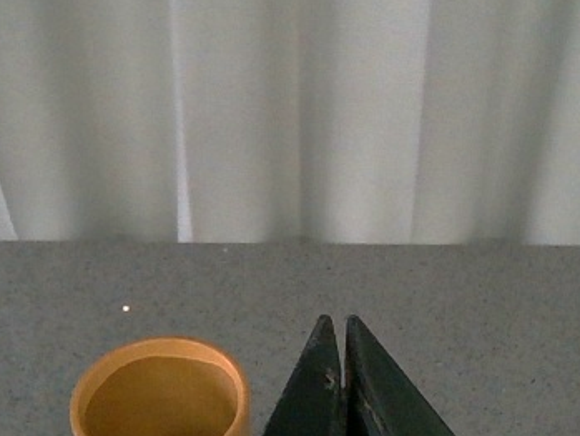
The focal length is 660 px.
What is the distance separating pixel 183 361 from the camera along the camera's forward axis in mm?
333

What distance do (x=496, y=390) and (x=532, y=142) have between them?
23.7cm

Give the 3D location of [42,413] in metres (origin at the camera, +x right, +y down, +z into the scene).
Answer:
(-0.172, 0.135, 0.458)

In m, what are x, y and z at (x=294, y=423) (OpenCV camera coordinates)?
(0.000, 0.023, 0.077)

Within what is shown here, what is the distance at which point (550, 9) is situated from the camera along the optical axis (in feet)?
1.75

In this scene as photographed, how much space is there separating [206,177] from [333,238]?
14.0cm

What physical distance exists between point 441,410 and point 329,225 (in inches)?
8.85

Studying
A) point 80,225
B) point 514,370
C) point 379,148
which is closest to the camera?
point 514,370

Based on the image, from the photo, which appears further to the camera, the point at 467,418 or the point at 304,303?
the point at 304,303

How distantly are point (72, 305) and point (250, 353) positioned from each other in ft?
0.53

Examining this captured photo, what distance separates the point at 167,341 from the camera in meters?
0.33

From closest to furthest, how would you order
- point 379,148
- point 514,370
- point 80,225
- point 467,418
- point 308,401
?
1. point 308,401
2. point 467,418
3. point 514,370
4. point 379,148
5. point 80,225

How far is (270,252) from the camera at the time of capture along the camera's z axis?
0.62m

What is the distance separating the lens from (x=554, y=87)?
570 millimetres

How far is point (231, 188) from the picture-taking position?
60.5 cm

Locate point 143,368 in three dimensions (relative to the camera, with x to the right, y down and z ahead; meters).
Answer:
(-0.073, 0.075, 0.332)

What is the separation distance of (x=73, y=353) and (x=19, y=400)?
0.175ft

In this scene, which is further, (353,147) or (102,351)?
(353,147)

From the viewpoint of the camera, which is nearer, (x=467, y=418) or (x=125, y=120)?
(x=467, y=418)

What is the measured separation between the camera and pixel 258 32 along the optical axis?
1.723ft

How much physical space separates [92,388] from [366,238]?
1.211 ft

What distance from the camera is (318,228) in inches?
25.54

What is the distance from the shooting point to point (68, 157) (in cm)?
60.2
